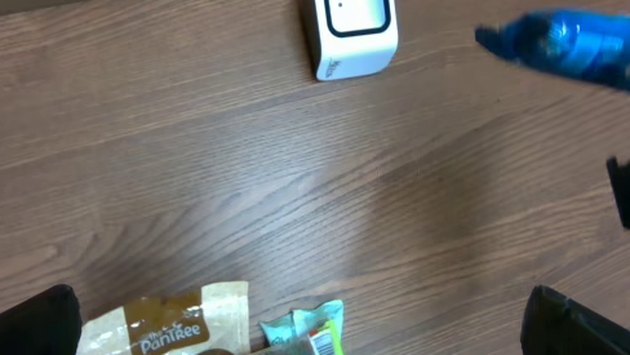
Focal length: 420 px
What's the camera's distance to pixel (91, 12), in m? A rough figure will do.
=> 0.45
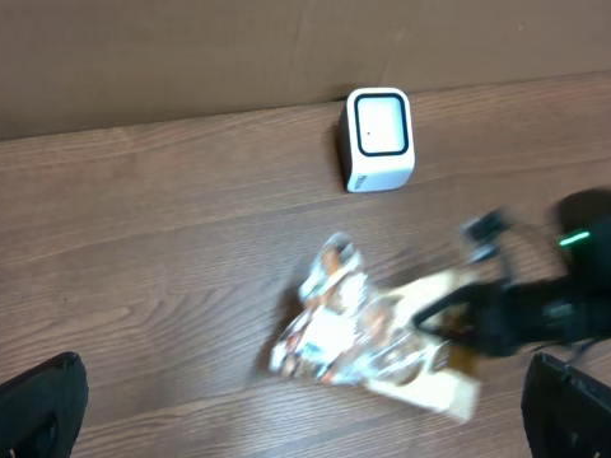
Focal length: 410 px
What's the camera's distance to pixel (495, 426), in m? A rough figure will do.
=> 0.52
